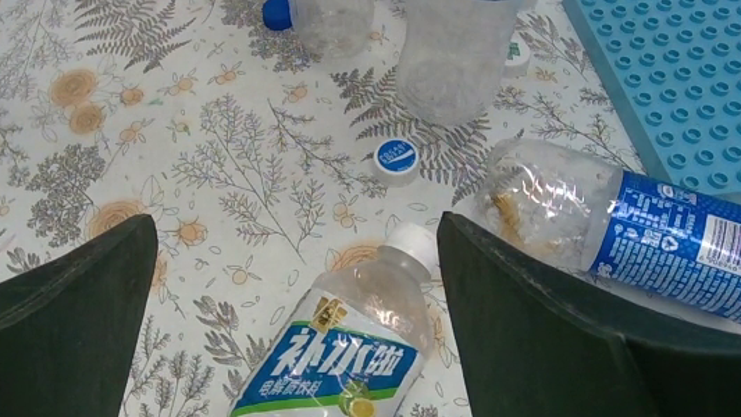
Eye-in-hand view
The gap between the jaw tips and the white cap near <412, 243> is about 151 millimetres.
